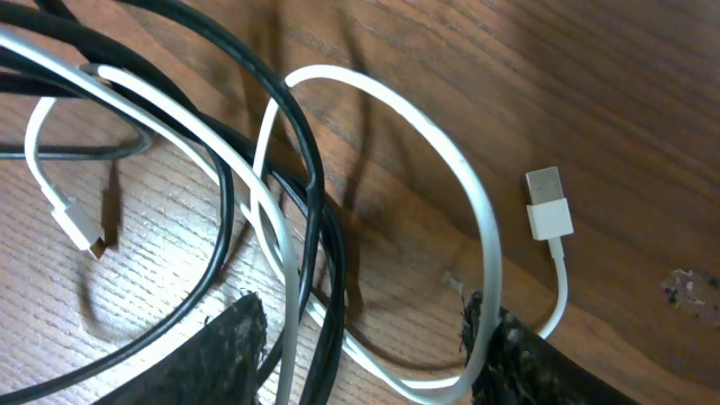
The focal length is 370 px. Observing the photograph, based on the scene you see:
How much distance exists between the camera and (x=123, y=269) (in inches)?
5.62

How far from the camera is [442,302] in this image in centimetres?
14.3

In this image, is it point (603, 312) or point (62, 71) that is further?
point (603, 312)

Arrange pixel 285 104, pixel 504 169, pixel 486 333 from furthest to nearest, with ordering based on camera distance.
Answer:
pixel 504 169 > pixel 285 104 > pixel 486 333

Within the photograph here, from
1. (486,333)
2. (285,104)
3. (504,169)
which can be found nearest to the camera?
(486,333)

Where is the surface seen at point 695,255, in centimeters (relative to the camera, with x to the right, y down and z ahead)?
(13.2, 2.1, 14.1)

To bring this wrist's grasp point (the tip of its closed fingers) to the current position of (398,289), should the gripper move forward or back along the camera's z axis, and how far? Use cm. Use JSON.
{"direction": "forward", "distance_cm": 4.8}

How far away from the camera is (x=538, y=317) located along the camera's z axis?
0.469 ft

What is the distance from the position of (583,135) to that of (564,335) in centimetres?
7.9

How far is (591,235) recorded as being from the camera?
5.55 inches

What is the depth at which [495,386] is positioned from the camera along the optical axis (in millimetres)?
73

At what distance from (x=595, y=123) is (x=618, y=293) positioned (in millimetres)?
67

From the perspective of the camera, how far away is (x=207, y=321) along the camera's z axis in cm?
14.4

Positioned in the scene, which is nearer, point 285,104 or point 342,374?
point 285,104

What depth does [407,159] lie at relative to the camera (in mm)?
140

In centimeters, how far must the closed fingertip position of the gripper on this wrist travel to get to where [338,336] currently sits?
4.5

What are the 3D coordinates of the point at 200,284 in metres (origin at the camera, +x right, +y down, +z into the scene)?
(-0.059, 0.032, 0.139)

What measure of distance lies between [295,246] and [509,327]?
87mm

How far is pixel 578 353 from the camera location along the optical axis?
5.66 inches

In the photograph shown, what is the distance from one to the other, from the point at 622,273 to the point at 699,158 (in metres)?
0.053

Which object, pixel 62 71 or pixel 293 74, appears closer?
pixel 62 71

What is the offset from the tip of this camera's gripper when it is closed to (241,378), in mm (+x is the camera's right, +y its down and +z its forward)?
(-24, 3, -17)

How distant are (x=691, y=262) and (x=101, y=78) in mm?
211

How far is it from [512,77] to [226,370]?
134 millimetres

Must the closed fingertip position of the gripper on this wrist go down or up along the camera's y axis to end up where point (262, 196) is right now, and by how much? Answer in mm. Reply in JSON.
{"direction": "up", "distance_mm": 36}

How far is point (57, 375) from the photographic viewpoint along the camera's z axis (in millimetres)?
145

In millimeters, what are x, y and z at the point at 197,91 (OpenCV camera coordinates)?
(-61, -42, 139)
